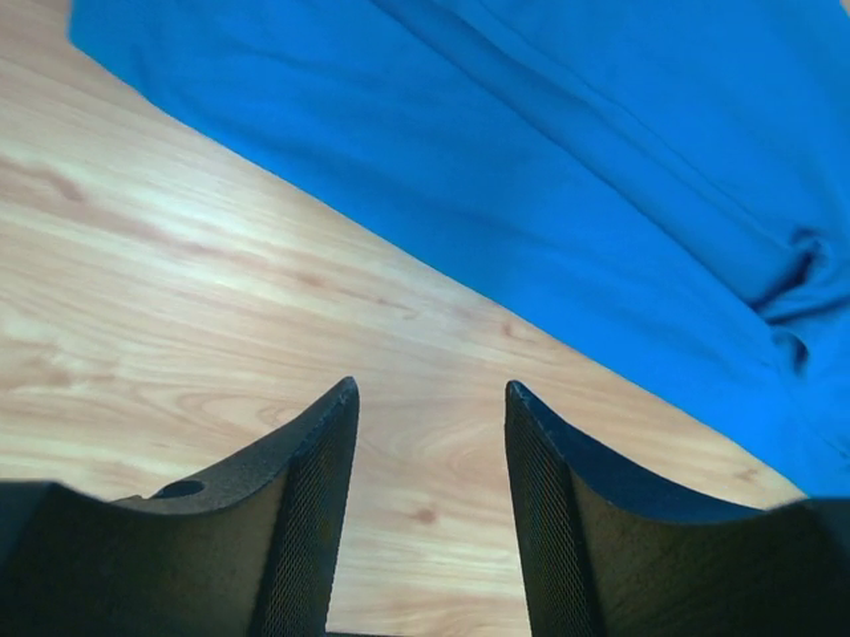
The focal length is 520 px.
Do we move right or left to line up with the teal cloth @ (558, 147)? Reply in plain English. Pretty sure it's right.
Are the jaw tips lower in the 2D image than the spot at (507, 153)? Yes.
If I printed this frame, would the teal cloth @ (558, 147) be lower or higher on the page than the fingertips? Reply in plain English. In the frame, the teal cloth @ (558, 147) appears higher than the fingertips.
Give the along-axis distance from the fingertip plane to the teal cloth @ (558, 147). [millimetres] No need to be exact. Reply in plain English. 156mm.
